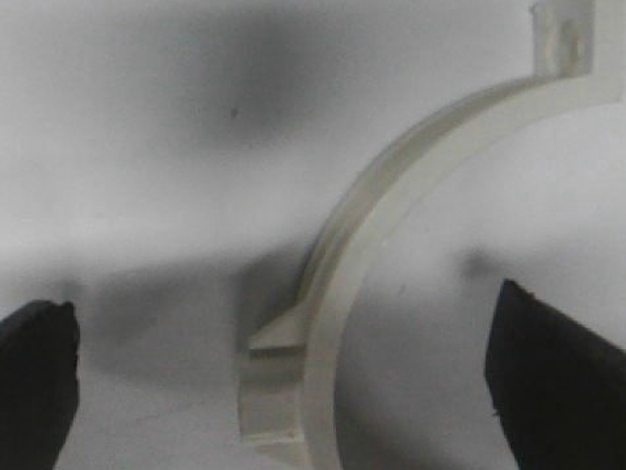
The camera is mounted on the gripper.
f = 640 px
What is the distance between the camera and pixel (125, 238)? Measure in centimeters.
approximately 13 centimeters
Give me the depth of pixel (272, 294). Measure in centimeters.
approximately 14 centimeters
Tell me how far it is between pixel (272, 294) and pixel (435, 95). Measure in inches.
approximately 2 inches
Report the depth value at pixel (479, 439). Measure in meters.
approximately 0.16 meters
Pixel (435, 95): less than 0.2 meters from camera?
yes
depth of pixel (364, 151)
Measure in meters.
approximately 0.14 meters
